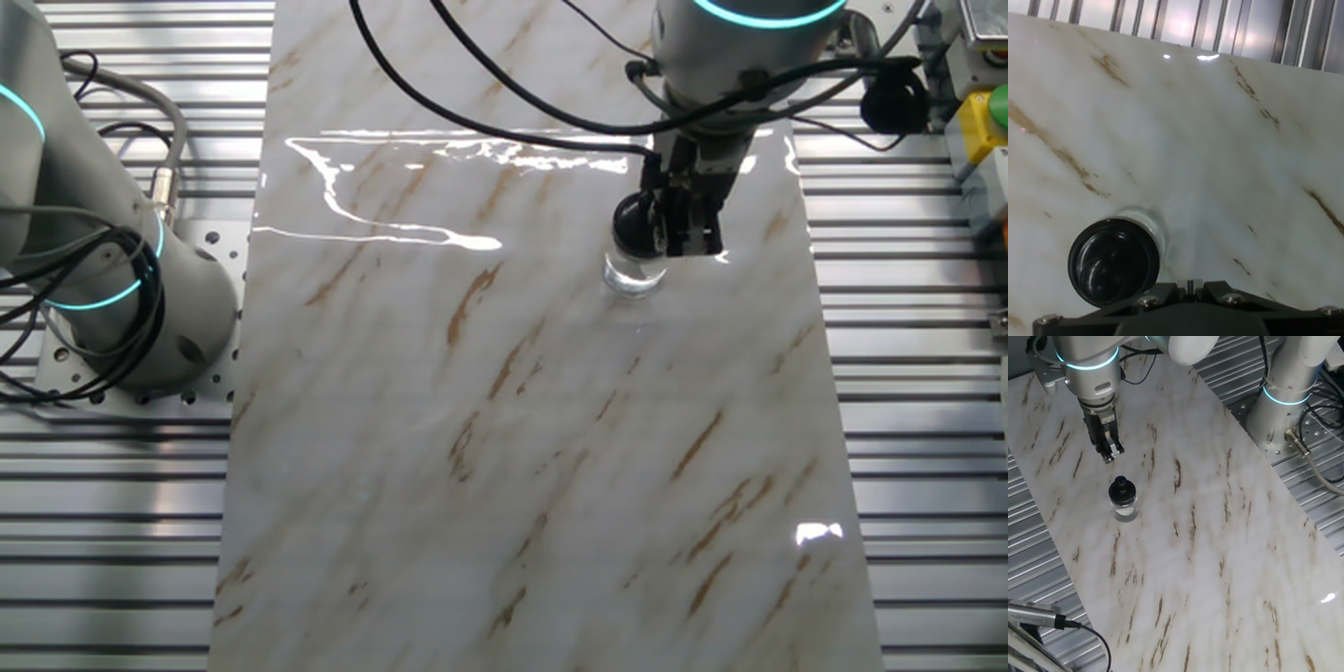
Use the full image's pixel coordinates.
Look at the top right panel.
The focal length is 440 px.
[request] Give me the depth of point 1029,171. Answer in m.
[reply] approximately 0.423 m
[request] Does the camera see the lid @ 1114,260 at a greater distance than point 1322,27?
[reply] nope
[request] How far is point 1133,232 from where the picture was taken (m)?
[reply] approximately 0.312 m
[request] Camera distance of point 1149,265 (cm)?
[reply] approximately 30.9 cm
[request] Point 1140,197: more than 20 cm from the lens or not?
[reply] yep
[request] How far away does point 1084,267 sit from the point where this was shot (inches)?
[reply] approximately 11.9 in
